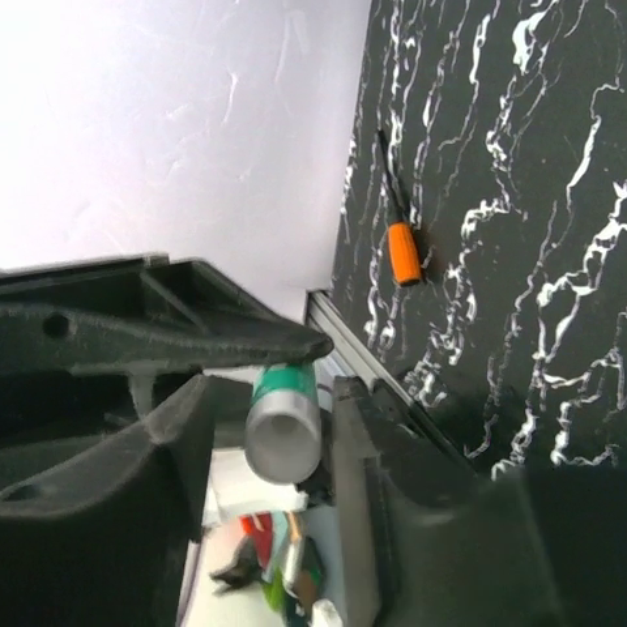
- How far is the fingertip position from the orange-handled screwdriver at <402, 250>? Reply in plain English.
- My estimate: 447 mm.
